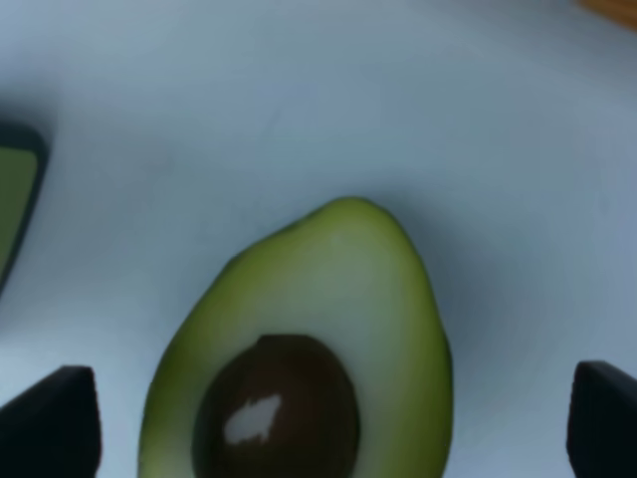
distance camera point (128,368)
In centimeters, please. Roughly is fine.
17 cm
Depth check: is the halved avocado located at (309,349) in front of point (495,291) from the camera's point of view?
yes
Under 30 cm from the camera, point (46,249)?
yes
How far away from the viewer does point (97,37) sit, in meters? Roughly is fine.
0.16 m
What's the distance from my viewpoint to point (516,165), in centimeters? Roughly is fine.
16 cm
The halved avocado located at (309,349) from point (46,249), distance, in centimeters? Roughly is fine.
8 cm
